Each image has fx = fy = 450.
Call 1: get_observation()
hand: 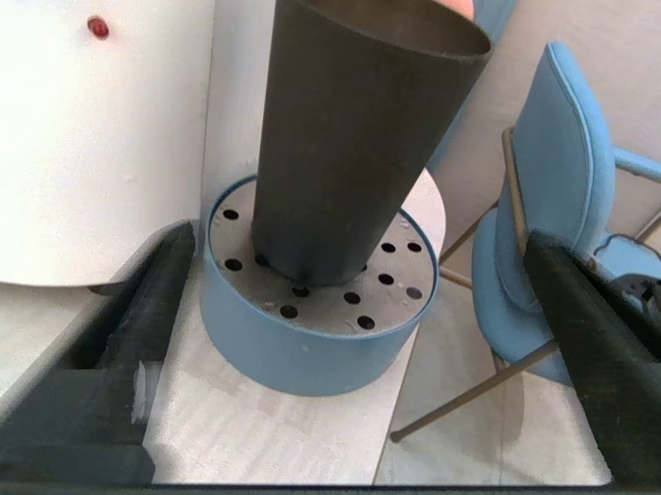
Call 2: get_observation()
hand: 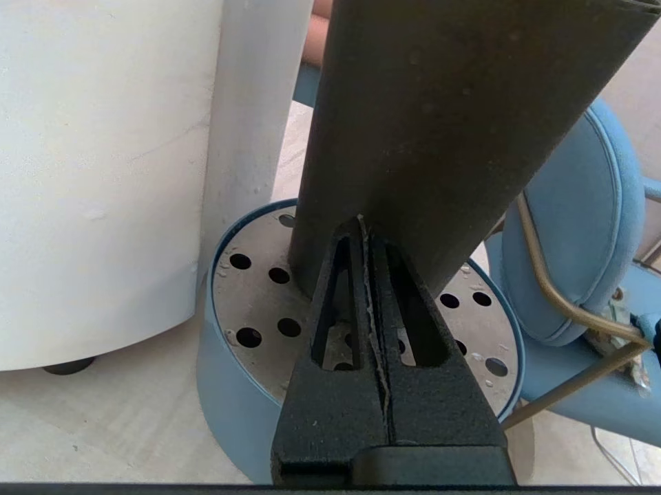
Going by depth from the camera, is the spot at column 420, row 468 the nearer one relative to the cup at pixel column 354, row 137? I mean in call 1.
No
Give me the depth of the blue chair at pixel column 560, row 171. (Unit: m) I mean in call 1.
0.667 meters
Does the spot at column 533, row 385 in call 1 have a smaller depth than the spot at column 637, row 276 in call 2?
No
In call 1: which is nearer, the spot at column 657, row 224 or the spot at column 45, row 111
The spot at column 45, row 111
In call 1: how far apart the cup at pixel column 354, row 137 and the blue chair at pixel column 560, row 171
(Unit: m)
0.612 meters
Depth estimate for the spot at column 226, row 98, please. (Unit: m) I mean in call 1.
0.209 meters
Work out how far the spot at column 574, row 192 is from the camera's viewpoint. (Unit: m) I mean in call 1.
0.622 meters
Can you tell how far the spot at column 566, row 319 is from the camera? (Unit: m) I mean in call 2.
0.627 meters
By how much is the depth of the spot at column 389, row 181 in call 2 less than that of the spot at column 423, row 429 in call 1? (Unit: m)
0.986 meters
